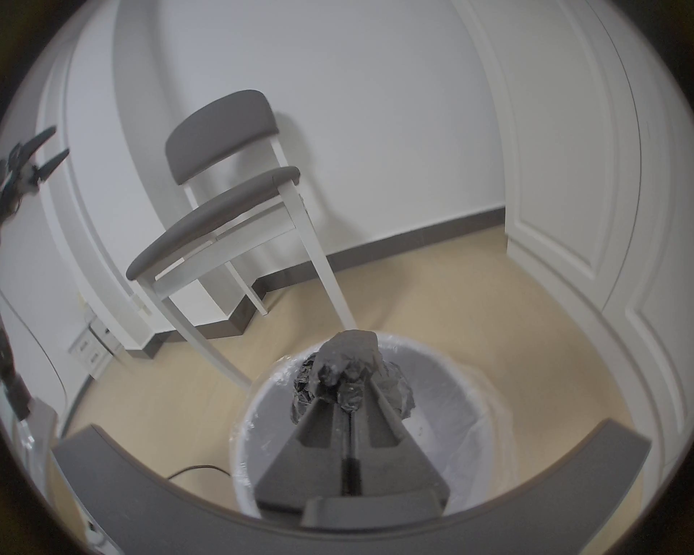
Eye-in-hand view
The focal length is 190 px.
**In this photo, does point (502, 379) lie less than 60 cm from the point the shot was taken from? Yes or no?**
yes

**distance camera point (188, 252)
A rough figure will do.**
26 cm

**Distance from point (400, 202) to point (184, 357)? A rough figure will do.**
122 cm

